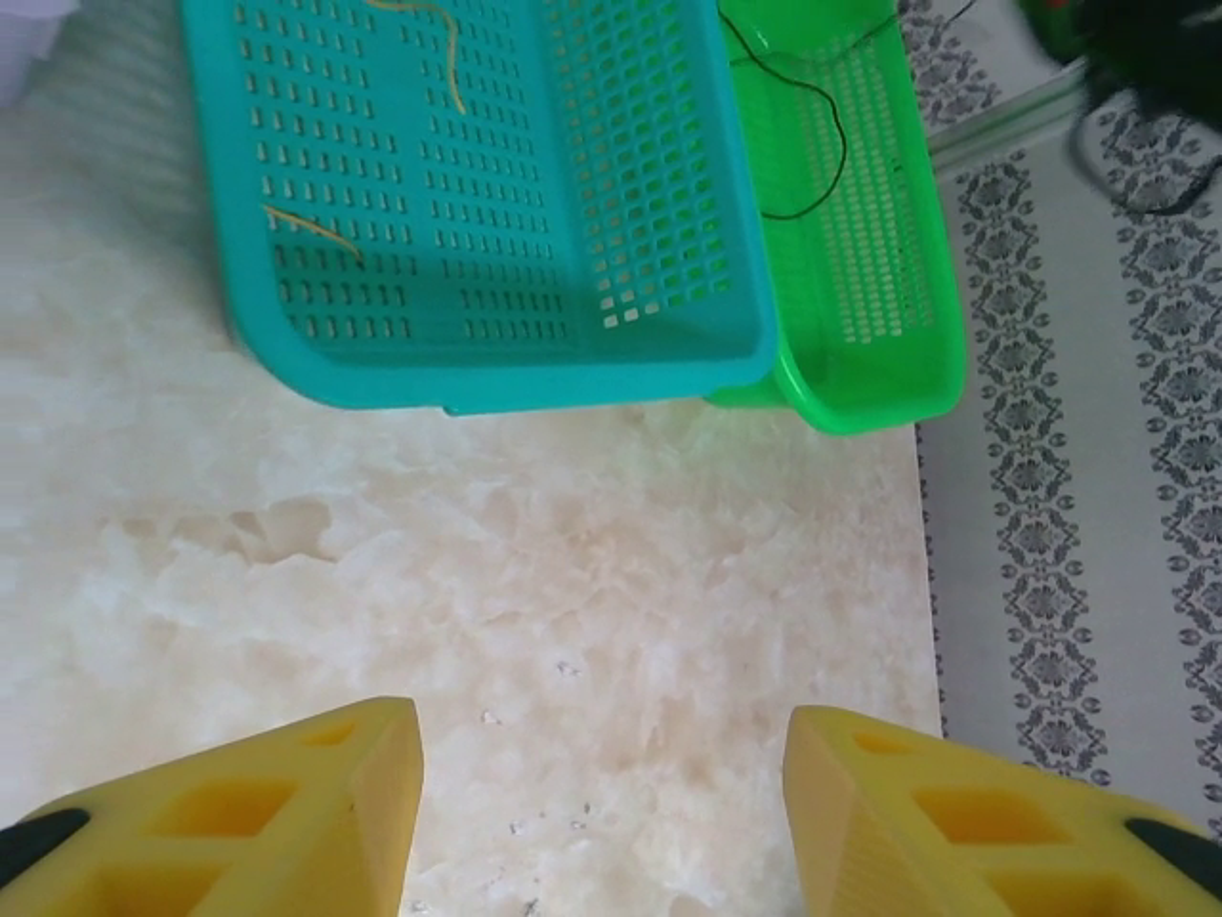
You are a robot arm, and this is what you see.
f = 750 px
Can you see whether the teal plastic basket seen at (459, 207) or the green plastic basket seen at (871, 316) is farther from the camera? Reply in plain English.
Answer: When the teal plastic basket seen at (459, 207) and the green plastic basket seen at (871, 316) are compared by camera distance, the farther is the green plastic basket.
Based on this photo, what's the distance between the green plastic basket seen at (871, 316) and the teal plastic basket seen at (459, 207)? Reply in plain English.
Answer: The straight-line distance between the green plastic basket seen at (871, 316) and the teal plastic basket seen at (459, 207) is 36.3 cm.
